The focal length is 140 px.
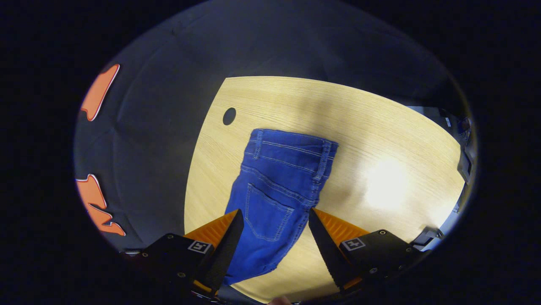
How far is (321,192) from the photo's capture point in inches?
8.33

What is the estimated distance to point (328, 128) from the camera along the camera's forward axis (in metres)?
0.216

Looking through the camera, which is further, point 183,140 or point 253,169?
point 183,140

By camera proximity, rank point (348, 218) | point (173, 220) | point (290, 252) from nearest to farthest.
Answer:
1. point (348, 218)
2. point (290, 252)
3. point (173, 220)

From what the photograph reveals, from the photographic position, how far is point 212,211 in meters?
0.375

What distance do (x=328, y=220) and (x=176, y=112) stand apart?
0.461 metres

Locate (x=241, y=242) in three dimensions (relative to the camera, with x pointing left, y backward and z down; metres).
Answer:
(0.081, -0.288, 0.266)

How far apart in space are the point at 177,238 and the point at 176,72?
1.400ft

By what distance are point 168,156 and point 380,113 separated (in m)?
0.572

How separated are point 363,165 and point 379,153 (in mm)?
37

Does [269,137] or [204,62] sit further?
[204,62]

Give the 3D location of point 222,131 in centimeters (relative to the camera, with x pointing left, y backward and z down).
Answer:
(14.3, -37.1, -8.1)

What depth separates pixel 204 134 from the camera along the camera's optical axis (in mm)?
429

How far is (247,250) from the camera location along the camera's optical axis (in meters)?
0.272

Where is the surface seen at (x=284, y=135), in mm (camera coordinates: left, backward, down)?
(-23, -231, -40)

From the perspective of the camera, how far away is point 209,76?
0.351 meters

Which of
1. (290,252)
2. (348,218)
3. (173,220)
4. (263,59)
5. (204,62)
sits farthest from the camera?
(173,220)

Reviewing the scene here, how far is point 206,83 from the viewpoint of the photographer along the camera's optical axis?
36.0 centimetres

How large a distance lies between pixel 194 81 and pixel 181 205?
583mm

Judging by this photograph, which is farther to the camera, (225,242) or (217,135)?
(217,135)

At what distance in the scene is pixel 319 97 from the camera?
228 millimetres

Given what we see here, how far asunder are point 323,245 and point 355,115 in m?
0.219

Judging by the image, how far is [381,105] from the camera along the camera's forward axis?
16.1 cm
